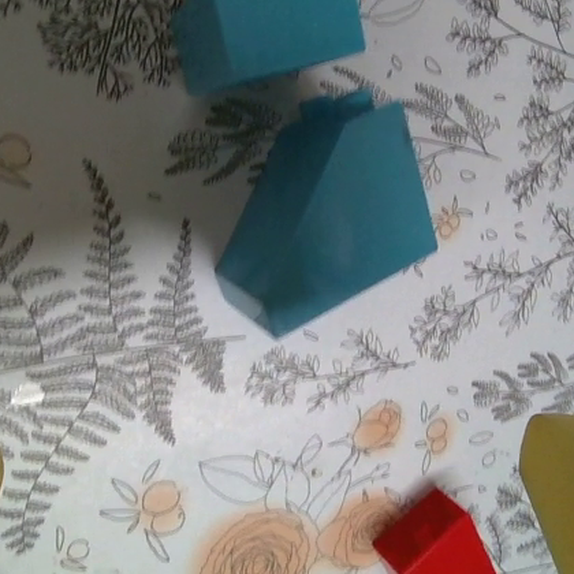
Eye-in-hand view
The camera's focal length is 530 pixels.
Question: If the light blue lego located at (x=335, y=219) were moved halfway toward the red lego located at (x=435, y=539), would it then be right of the red lego located at (x=435, y=539) in the camera's view?
Answer: no

Question: Moving straight at a fixed speed, which of the light blue lego located at (x=335, y=219) or the red lego located at (x=435, y=539) would take the camera more seconds to touch?
Answer: the red lego

Question: Switching this landscape shot to portrait by rotating it 90 degrees to the right, is the red lego located at (x=435, y=539) above or below the light blue lego located at (x=335, y=219)?
Answer: below

Question: If the camera moved only as far as the light blue lego located at (x=335, y=219) is away, would it still fall short of the red lego located at (x=435, y=539)?
Answer: yes

